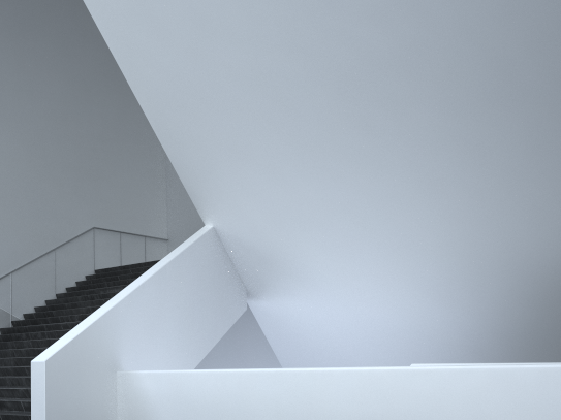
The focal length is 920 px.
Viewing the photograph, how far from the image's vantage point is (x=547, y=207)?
37.2 ft

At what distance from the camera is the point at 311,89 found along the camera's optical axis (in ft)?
39.9

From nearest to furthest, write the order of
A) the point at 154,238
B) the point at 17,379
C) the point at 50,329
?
1. the point at 17,379
2. the point at 50,329
3. the point at 154,238

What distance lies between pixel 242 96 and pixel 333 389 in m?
4.78

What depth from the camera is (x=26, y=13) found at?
71.4 ft

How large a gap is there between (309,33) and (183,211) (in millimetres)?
14963

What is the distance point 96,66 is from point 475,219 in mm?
14426

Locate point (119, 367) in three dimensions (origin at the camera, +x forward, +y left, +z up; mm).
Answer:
(13264, 2366, -2323)

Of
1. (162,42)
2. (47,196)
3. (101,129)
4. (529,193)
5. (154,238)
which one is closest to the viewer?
(529,193)

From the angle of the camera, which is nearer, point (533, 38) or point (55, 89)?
point (533, 38)

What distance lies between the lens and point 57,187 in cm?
2209

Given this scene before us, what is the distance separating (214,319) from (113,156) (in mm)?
8847

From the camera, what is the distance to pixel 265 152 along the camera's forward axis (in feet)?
46.1

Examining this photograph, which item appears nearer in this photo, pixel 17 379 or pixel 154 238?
pixel 17 379

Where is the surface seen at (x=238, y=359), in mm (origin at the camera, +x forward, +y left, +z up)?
(23765, 1106, -3904)

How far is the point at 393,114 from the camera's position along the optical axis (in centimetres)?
1161

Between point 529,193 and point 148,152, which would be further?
point 148,152

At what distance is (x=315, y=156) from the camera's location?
1334cm

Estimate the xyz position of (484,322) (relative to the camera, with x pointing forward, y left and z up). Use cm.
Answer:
(1421, -308, -172)

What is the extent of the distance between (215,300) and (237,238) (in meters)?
1.22

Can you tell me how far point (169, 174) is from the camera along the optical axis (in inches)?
1038

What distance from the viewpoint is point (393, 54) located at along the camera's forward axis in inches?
424

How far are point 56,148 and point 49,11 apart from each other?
3.44 meters
